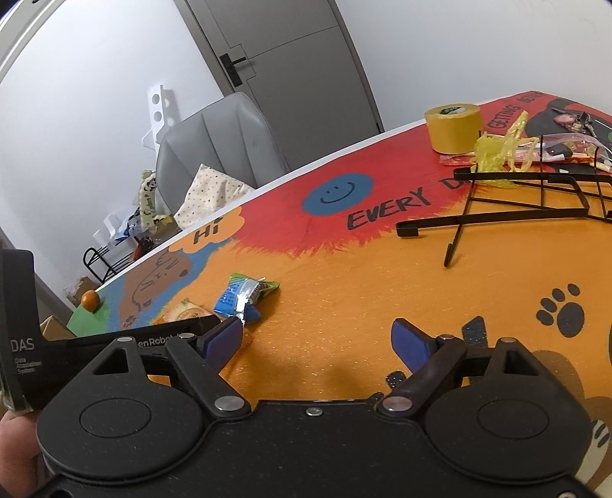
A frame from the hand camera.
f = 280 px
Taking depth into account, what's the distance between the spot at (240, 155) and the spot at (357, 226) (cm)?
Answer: 75.8 cm
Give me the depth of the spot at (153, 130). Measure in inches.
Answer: 57.7 in
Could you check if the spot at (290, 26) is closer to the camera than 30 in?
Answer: no
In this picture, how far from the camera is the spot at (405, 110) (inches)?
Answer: 52.1 in
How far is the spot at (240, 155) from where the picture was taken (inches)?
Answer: 36.3 in
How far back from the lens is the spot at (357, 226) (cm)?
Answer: 29.6 cm
